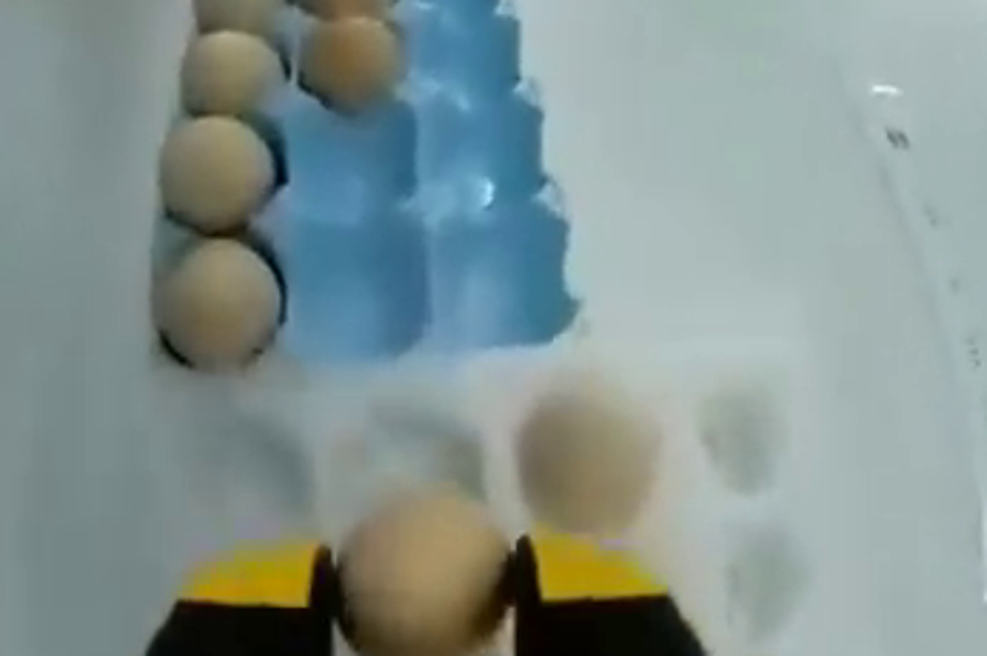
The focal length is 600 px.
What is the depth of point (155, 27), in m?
0.29
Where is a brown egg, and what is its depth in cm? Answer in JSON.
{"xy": [349, 58], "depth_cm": 21.1}
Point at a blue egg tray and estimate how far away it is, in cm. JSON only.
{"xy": [412, 226], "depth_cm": 19.8}
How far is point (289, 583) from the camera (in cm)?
8.6
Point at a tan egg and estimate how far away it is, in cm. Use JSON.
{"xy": [426, 563], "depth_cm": 9.9}
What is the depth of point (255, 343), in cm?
17.9
